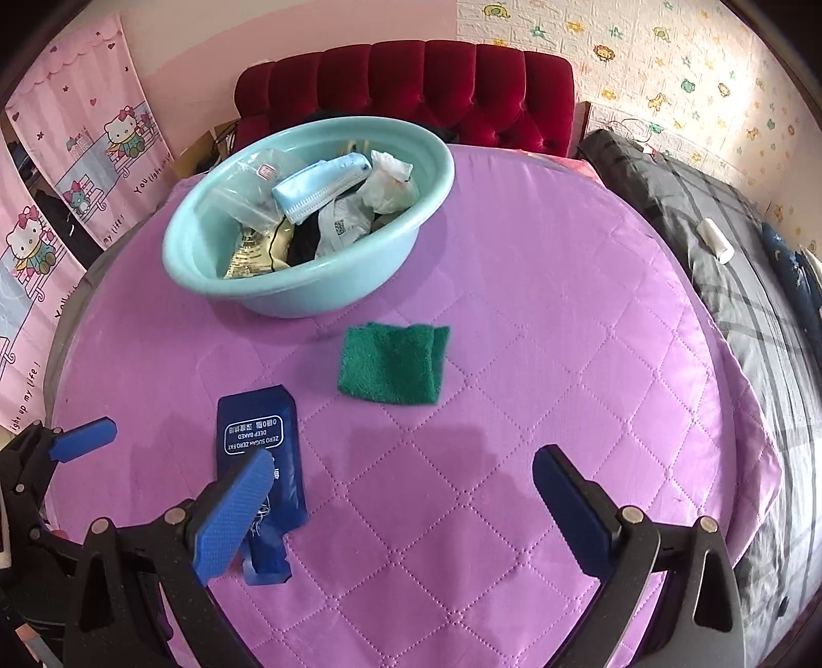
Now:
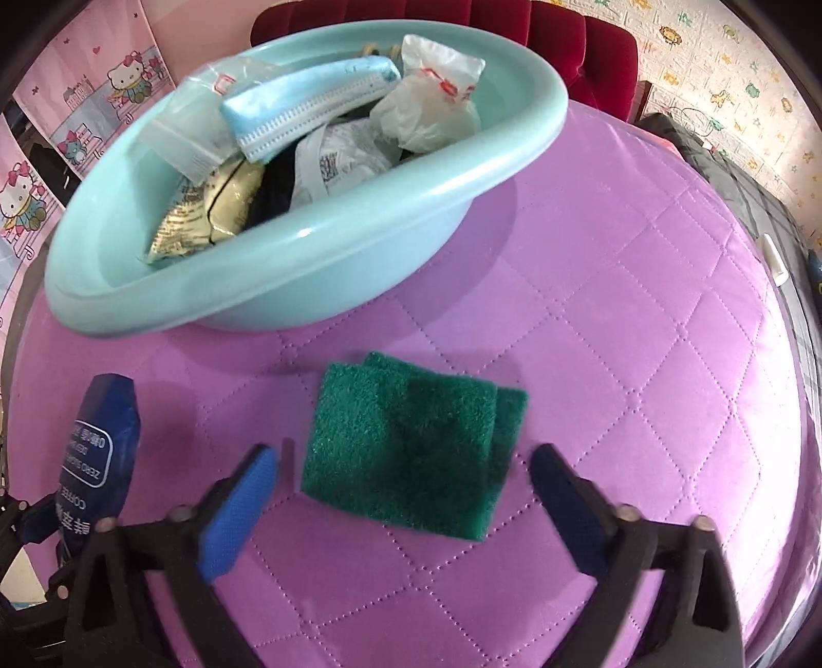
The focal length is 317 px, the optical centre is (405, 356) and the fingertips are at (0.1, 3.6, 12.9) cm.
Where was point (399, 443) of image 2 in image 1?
[387, 360]
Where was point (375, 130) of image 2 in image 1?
[359, 201]
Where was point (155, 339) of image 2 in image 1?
[224, 334]
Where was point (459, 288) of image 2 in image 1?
[414, 286]
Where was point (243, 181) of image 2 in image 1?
[283, 233]
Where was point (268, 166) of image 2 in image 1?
[300, 225]
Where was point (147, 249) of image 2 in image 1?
[219, 276]
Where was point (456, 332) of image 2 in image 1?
[415, 309]
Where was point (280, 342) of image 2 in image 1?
[315, 324]
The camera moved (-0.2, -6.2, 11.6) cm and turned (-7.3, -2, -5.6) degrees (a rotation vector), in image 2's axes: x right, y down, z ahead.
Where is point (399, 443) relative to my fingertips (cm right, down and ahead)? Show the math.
Match in image 1: (387, 360)
Lens distortion: small
Without the rotation = (387, 360) rotated by (7.3, 2, 5.6) degrees = (400, 318)
Shift in y = 318 - 443 = -125 px
Pixels from centre = 318 - 356 = -38 px
Depth = (focal length × move down - pixels from centre × move ahead) / shift = (317 × (-6.2) - (-38) × 11.6) / (-125) = (-1965.4 - (-440.8)) / (-125) = -1524.6 / (-125) = 12.2 cm
Right of the camera ≈ -0.3 cm
Down from the camera ≈ 3.5 cm
Offset = (right, down, depth) - fingertips = (-0.3, 3.5, 12.2) - (0.1, 3.6, 12.9) = (-0.4, -0.1, -0.7) cm
Between the fingers? yes
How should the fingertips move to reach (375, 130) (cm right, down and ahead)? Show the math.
Match in image 1: (359, 201)
Lens distortion: too large to triangulate
Depth ≈ 14.6 cm
Right of the camera ≈ -1.7 cm
Down from the camera ≈ -12.9 cm
Offset = (right, down, depth) - fingertips = (-1.7, -12.9, 14.6) - (0.1, 3.6, 12.9) = (-1.8, -16.5, 1.7) cm
Between the fingers? no
